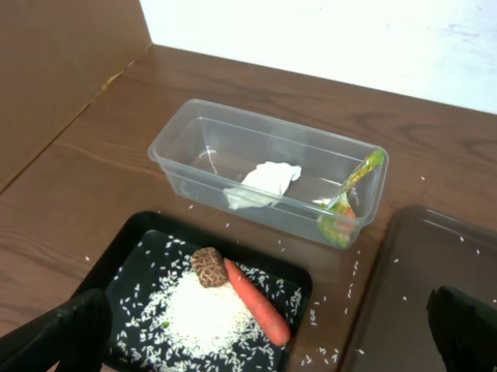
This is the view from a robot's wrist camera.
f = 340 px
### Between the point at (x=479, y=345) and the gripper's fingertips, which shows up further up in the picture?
the gripper's fingertips

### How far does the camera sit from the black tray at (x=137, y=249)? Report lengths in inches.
approximately 18.9 in

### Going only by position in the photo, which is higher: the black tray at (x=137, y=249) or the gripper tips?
the black tray at (x=137, y=249)

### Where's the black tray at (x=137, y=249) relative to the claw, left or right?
left

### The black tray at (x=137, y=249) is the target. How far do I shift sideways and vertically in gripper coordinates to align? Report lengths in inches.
left by 7.6 in; down by 8.7 in

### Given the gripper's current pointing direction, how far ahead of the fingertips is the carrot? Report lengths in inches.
approximately 8.8 in

